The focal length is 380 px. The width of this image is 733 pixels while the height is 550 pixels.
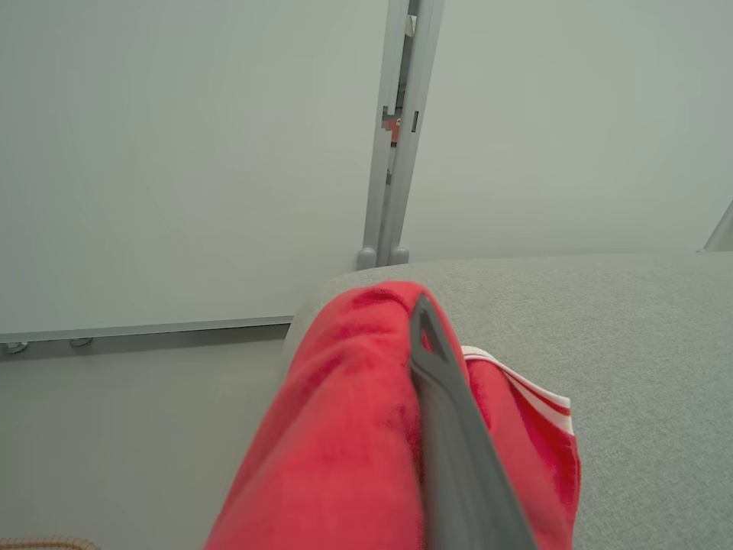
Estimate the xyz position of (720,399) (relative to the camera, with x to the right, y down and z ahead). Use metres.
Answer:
(0.304, 0.107, 0.292)

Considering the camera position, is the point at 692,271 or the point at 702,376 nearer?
the point at 702,376

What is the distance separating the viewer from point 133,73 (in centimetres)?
52.2

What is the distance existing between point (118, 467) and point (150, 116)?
52.1 centimetres

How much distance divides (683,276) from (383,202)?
49.3 cm

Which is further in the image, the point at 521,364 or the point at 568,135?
the point at 568,135

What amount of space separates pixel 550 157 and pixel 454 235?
0.814 feet

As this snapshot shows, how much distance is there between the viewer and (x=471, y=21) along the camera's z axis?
1.896 feet

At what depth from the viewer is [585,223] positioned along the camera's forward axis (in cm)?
84.7

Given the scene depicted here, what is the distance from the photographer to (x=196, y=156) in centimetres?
59.6

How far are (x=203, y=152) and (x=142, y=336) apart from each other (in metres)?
0.438

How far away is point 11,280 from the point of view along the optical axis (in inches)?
24.68

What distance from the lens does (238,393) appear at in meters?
0.703

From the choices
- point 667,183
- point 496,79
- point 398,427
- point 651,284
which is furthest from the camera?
point 667,183

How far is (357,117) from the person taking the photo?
62.2 cm

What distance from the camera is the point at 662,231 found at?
3.010ft

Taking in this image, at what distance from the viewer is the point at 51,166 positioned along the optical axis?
0.557m

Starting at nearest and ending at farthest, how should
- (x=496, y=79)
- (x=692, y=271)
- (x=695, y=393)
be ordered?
(x=695, y=393)
(x=692, y=271)
(x=496, y=79)

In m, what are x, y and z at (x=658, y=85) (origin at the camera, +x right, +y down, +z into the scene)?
(0.590, -0.383, 0.697)

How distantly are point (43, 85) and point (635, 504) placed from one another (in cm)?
77.6

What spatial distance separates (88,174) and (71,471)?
439 millimetres

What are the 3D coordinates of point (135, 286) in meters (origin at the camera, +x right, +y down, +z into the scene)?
(-0.411, 0.021, 0.685)

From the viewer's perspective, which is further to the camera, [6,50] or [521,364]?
[6,50]
